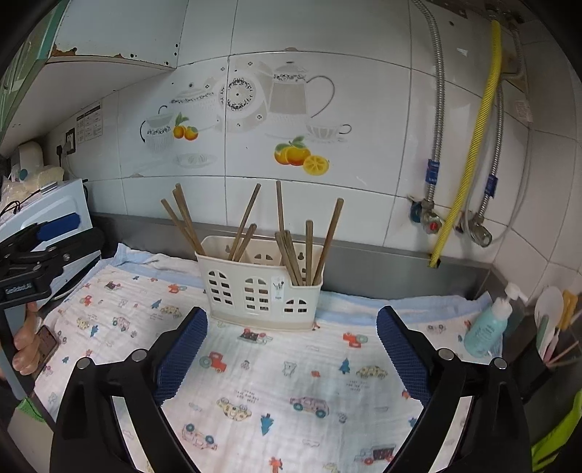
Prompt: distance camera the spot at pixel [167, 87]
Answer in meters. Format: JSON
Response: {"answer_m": 0.330}

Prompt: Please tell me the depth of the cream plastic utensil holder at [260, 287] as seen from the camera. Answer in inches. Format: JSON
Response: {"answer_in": 12.8}

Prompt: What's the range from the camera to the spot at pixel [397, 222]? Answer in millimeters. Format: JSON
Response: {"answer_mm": 402}

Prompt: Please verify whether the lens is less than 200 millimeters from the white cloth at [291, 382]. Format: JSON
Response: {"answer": false}

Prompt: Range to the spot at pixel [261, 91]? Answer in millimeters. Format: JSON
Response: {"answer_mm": 326}

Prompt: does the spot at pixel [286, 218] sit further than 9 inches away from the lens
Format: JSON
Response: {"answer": true}

